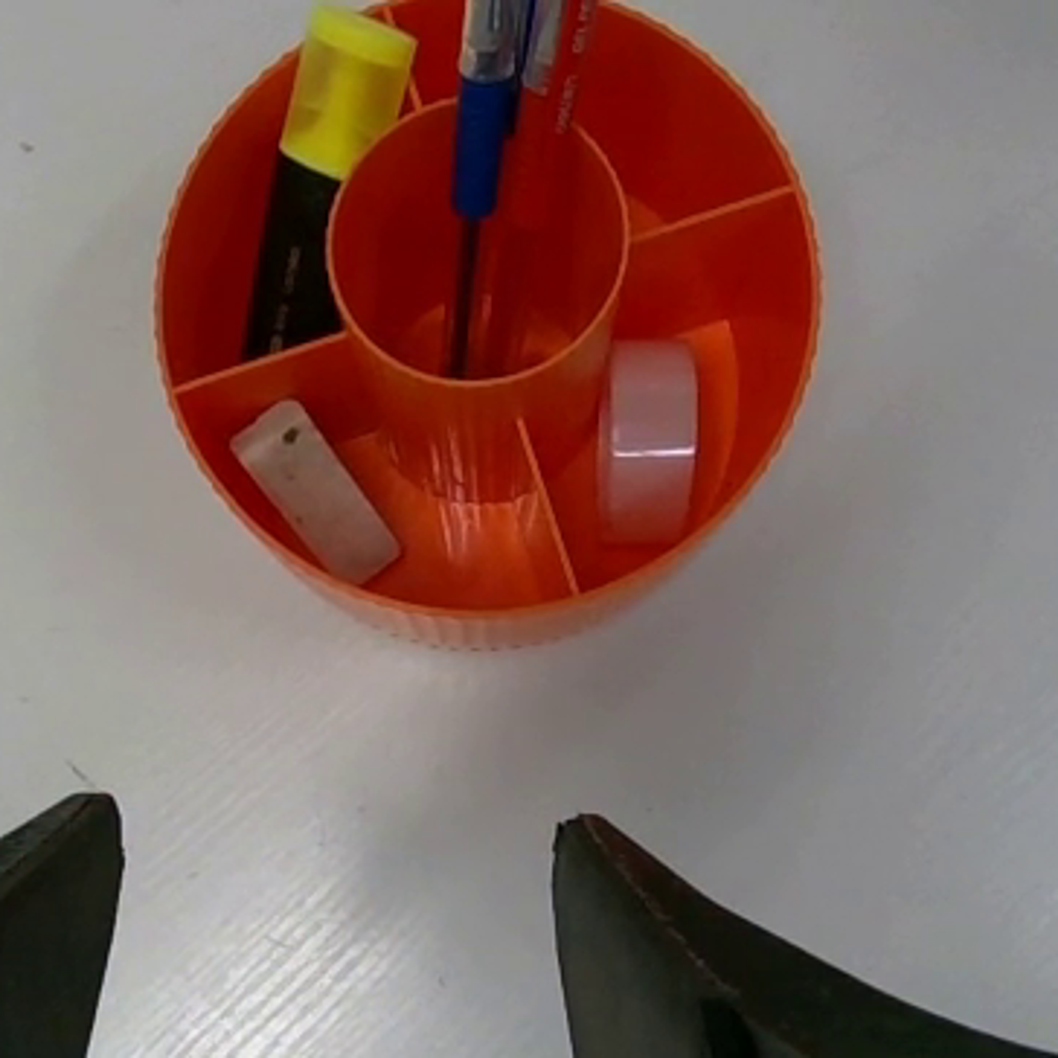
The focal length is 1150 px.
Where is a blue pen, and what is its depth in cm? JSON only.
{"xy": [475, 155], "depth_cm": 23.4}
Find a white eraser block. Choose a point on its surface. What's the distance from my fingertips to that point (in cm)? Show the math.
Where the fingertips would meet: at (328, 830), depth ≈ 14.9 cm
White eraser block: at (289, 457), depth ≈ 27.9 cm
Ahead = object depth - fingertip depth = 27.9 - 14.9 = 13.0 cm
Right of the fingertips ≈ -1.5 cm
Down from the fingertips ≈ -7.6 cm
Distance = √(ahead² + right² + down²) = √(13.0² + (-1.5)² + (-7.6)²) = 15.1 cm
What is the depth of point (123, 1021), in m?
0.344
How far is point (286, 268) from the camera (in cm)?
28.7
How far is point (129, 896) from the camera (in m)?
0.347
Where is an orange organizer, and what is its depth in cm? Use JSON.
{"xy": [681, 228], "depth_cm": 25.3}
